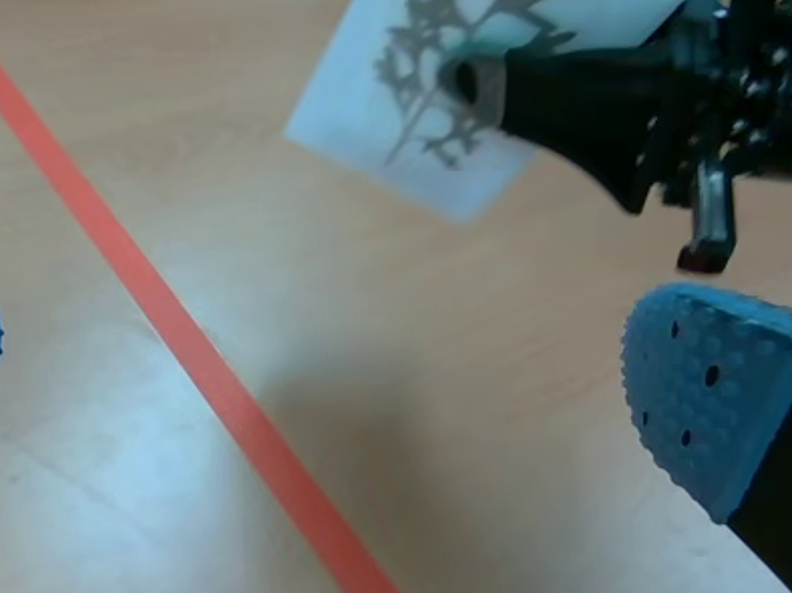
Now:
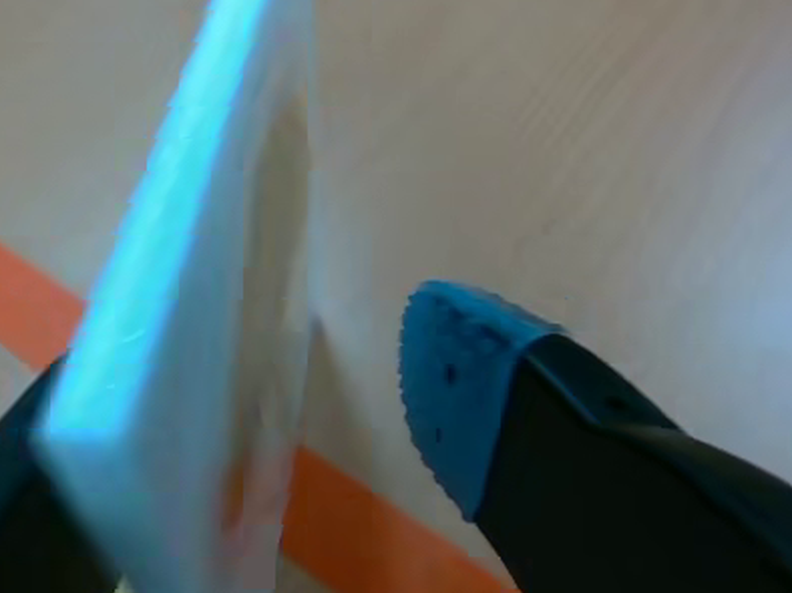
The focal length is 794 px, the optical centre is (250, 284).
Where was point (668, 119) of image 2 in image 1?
[485, 351]
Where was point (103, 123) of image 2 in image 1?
[231, 245]
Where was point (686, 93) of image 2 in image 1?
[500, 343]
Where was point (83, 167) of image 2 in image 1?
[216, 263]
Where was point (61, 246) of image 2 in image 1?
[195, 295]
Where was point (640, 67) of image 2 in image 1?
[486, 323]
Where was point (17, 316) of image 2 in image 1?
[168, 317]
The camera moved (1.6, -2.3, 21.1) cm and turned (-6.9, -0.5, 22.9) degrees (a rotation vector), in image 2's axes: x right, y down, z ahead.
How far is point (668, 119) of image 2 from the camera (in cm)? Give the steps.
Same point in image 1: (485, 351)
Lens distortion: small
Without the rotation = (485, 351) rotated by (6.9, 0.5, -22.9) degrees = (482, 159)
Shift in x = 482 - 668 = -186 px
Pixels from centre = 482 - 250 = 232 px
Depth = (focal length × move right - pixels from centre × move ahead) / shift = (794 × 1.6 - 232 × 21.1) / (-186) = (1270.4 - 4895.2) / (-186) = -3624.8 / (-186) = 19.5 cm
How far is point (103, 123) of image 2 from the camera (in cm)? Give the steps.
Same point in image 1: (231, 245)
Lens distortion: small
Without the rotation = (231, 245) rotated by (6.9, 0.5, -22.9) degrees = (205, 160)
Shift in x = 205 - 103 = 102 px
Pixels from centre = 205 - 250 = -45 px
Depth = (focal length × move right - pixels from centre × move ahead) / shift = (794 × 1.6 - (-45) × 21.1) / 102 = (1270.4 - (-949.5)) / 102 = 2219.9 / 102 = 21.8 cm
